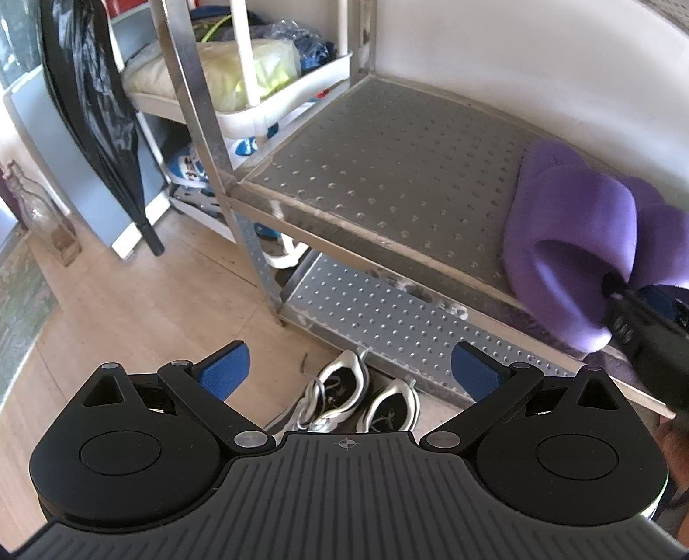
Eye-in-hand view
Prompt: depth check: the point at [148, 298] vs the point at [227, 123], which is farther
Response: The point at [148, 298]

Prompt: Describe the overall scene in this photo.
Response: A metal rack with dotted shelves stands against a pale wall, with purple slippers on its upper shelf and a pair of sneakers on the floor by its lower shelf. To the left are a white tiered cart holding various items, a folded black umbrella and a clear glass bottle on the tan floor. A black gripper with blue pads on its jaws fills the bottom of the view.

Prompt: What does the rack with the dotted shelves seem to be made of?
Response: Metal

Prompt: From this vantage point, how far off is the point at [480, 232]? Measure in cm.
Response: 25.0 centimetres

